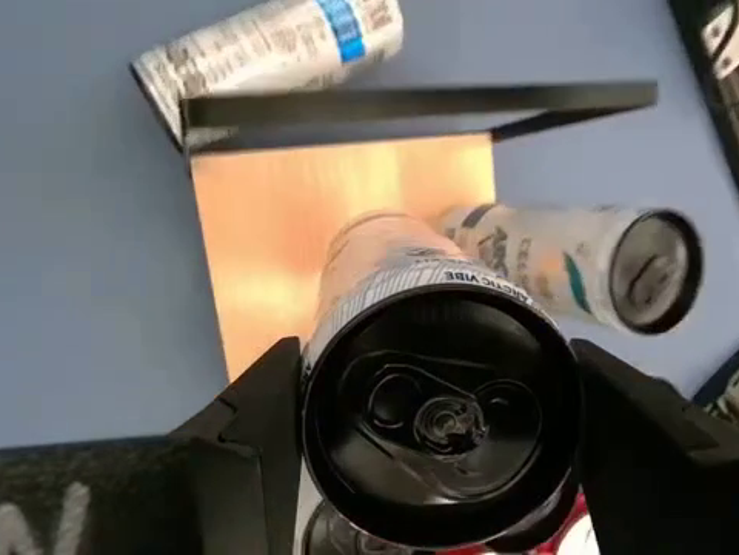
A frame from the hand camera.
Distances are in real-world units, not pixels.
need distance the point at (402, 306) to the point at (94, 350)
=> approximately 271 mm
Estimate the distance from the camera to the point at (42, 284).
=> approximately 289 mm
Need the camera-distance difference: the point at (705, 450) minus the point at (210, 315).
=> approximately -265 mm
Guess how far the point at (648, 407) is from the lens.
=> approximately 73 mm
